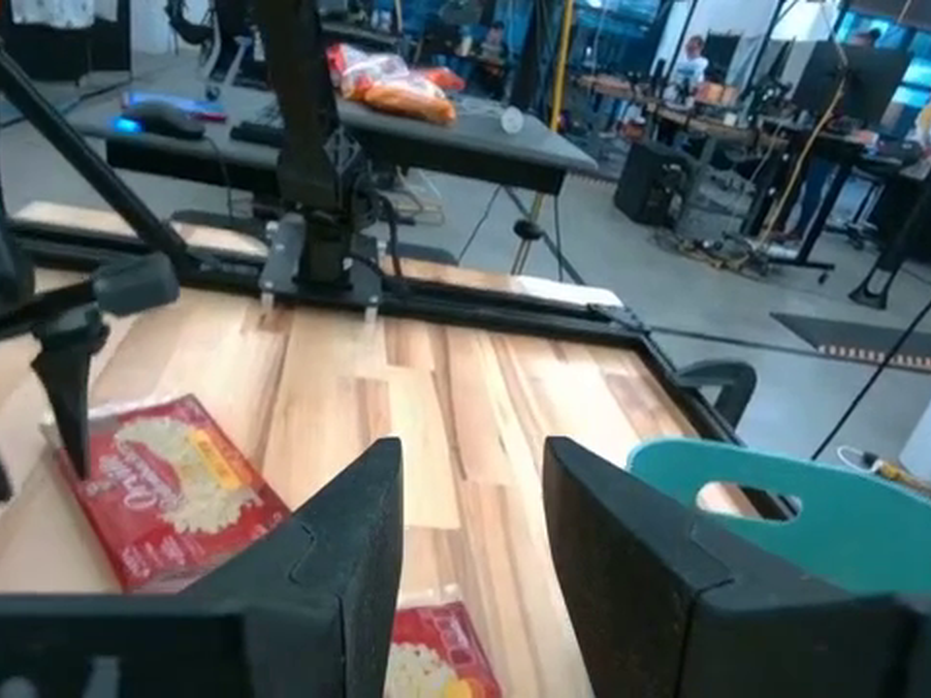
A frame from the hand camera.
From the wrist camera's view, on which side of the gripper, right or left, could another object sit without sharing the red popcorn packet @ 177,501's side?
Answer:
right
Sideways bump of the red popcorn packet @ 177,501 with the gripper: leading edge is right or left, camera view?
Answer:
left
